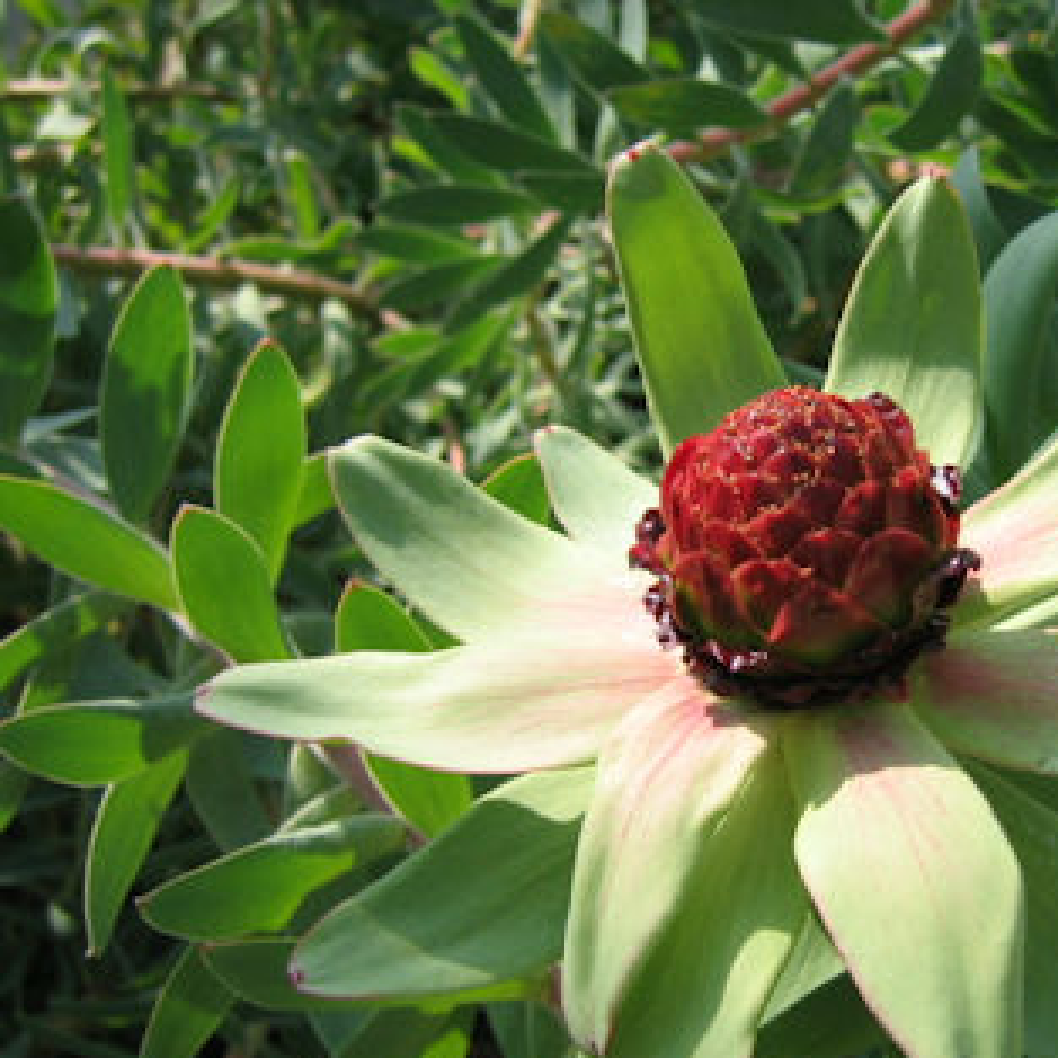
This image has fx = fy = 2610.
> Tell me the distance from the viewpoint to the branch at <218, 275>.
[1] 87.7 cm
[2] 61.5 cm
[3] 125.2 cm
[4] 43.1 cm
[4] 43.1 cm
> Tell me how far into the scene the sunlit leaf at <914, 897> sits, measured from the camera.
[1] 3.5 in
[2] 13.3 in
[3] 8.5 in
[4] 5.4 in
[3] 8.5 in
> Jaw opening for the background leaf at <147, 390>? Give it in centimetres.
1.0 cm
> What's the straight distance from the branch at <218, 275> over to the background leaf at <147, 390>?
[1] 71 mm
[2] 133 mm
[2] 133 mm
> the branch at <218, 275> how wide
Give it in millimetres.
4 mm
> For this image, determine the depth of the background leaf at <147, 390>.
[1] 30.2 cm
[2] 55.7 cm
[1] 30.2 cm
